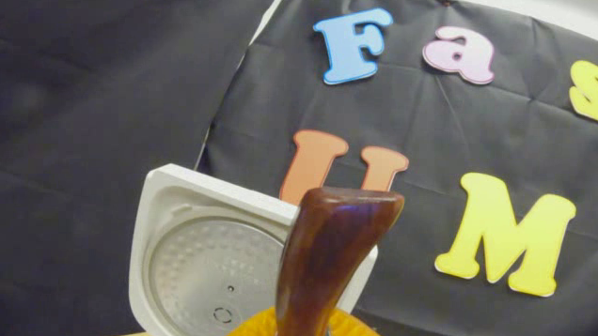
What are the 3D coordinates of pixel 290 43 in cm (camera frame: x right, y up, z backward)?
(-3.1, 49.5, -96.8)

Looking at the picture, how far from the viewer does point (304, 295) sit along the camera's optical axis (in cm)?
8.5

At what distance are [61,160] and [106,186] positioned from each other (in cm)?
17.4

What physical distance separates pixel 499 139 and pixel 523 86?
24.7cm

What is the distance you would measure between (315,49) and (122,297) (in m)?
1.084

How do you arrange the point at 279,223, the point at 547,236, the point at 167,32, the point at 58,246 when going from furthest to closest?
the point at 167,32 > the point at 58,246 > the point at 547,236 > the point at 279,223

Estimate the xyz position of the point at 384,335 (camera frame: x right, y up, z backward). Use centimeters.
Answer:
(20.8, -46.0, -60.3)

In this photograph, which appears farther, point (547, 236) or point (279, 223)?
point (547, 236)

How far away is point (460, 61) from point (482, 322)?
0.852 metres

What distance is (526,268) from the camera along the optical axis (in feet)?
1.817

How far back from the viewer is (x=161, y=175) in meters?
0.268

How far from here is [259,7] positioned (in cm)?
102.8

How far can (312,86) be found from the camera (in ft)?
2.954

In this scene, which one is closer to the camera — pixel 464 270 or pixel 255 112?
pixel 464 270

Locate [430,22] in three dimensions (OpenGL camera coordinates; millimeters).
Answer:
(461, 599, -877)

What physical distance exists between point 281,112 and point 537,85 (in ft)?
2.742

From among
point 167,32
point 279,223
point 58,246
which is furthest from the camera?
point 167,32

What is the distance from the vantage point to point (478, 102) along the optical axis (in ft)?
2.442

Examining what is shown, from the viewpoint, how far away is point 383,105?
82.8 cm

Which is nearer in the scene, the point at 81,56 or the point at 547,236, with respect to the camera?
the point at 547,236

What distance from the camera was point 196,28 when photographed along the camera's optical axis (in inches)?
34.72

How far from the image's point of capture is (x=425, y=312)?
0.600 meters

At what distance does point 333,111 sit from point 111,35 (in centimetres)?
77.5
